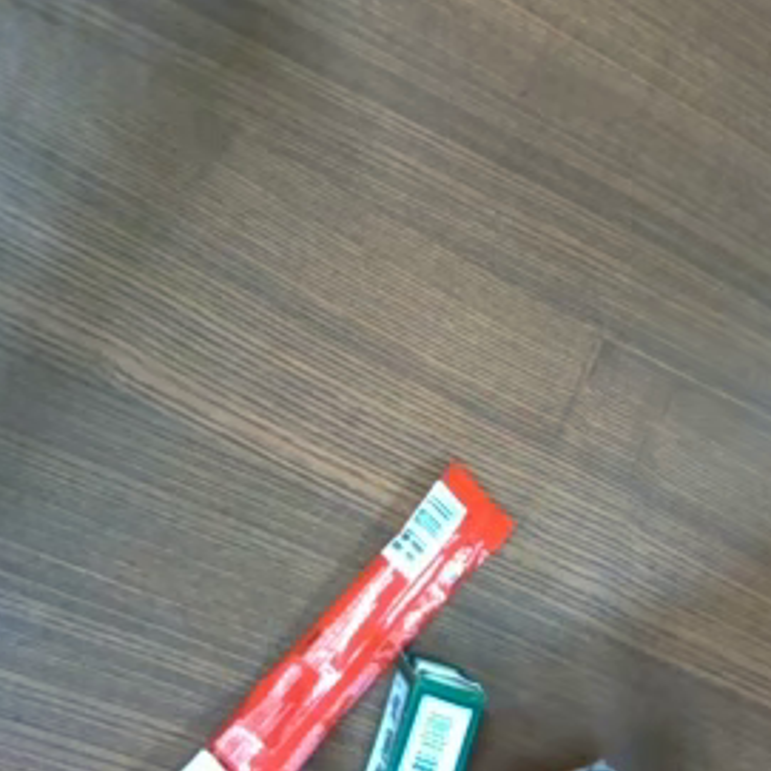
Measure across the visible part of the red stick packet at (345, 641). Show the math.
Actual size ≈ 2.6 cm
Endpoints: (322, 621), (379, 672)
Size in pixels = √((379 - 322)² + (672 - 621)²) = 76 px
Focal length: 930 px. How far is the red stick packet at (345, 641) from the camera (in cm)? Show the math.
Depth = focal length · actual size / size in pixels = 930 · 2.6 / 76 = 31.8 cm
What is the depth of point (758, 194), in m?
0.408
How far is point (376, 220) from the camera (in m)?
0.348
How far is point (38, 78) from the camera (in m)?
0.315
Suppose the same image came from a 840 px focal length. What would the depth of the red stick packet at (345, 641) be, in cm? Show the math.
Depth = focal length · actual size / size in pixels = 840 · 2.6 / 76 = 28.7 cm
